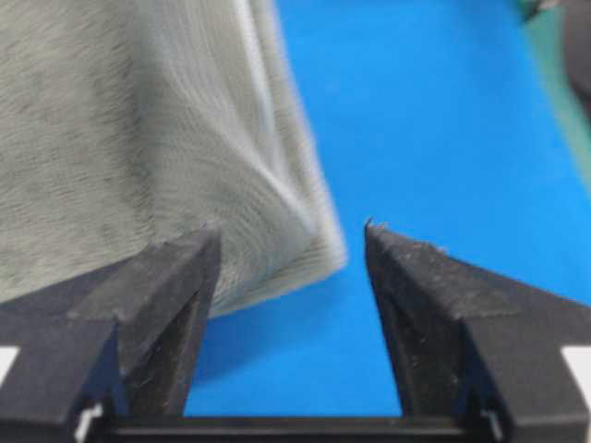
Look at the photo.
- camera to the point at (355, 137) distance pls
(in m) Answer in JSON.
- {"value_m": 0.223}
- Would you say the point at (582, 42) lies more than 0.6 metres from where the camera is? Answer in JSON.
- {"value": false}
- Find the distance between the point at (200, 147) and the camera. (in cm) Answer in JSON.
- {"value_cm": 17.7}
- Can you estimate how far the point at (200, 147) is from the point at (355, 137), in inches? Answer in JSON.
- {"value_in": 2.8}
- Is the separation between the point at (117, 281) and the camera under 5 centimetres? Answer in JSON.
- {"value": false}
